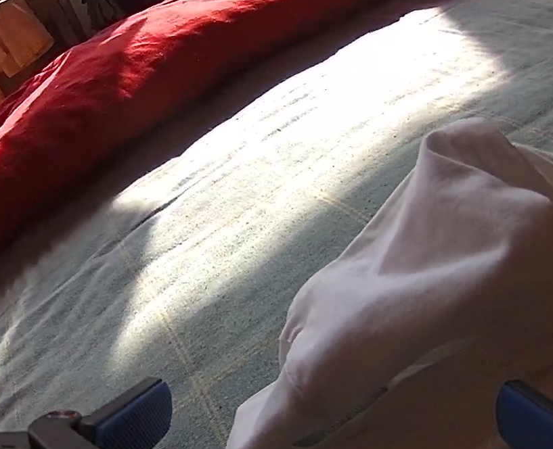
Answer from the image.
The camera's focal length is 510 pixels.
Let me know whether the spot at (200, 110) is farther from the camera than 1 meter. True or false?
false

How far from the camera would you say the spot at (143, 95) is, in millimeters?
670 millimeters

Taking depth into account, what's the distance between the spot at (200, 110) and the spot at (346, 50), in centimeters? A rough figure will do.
22 centimeters

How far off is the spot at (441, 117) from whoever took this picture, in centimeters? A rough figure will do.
44 centimeters

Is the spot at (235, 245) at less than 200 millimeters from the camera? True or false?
false

